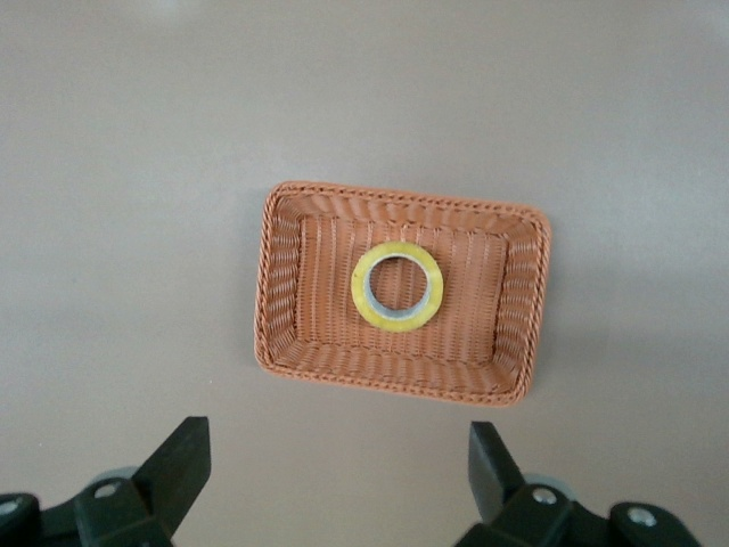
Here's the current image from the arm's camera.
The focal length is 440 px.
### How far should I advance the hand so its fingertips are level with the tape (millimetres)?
385 mm.

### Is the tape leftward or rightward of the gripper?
Right.

